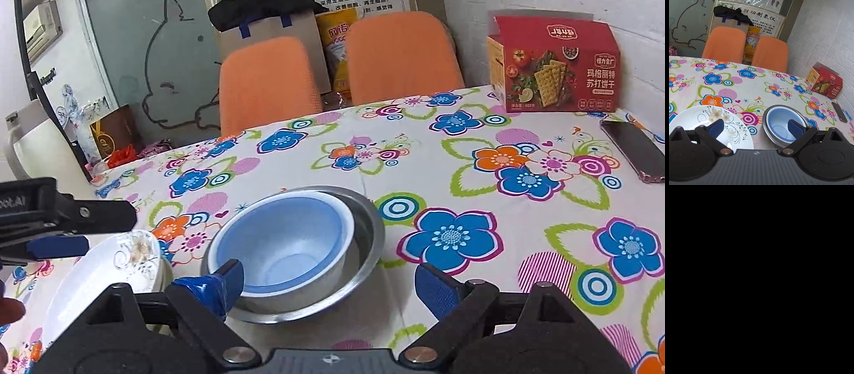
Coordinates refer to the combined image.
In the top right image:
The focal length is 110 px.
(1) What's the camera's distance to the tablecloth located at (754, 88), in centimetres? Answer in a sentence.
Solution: The distance from the camera to the tablecloth located at (754, 88) is 41.7 cm.
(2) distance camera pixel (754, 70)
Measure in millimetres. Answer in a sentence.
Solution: The z-distance from the camera to pixel (754, 70) is 544 mm.
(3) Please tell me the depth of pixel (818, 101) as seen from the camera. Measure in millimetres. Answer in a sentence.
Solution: Pixel (818, 101) appears at a camera distance of 509 mm.
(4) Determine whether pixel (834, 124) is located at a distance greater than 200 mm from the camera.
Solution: yes
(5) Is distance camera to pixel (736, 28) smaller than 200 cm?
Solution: yes
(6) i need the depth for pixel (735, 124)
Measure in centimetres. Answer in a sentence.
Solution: From the viewpoint of this photo, pixel (735, 124) is 21.6 cm away.
